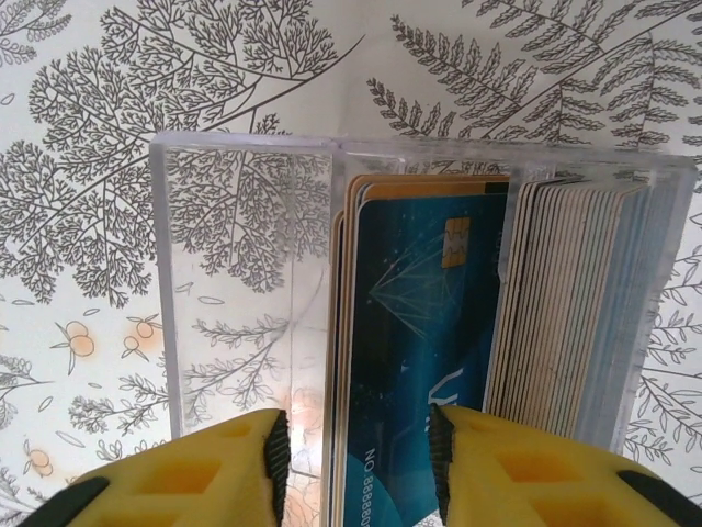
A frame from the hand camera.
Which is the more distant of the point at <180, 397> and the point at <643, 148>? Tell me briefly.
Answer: The more distant is the point at <180, 397>.
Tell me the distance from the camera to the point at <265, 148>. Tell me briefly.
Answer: Looks like 13.8 cm.
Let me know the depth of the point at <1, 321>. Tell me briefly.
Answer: I'd estimate 17.4 cm.
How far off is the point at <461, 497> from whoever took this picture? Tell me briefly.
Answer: The depth is 7.2 cm.
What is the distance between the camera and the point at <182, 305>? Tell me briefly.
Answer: It's about 15.8 cm away.
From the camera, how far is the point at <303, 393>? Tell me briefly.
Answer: Around 15.8 cm.
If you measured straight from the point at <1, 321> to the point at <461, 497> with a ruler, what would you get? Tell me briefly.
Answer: About 19.3 cm, straight-line.
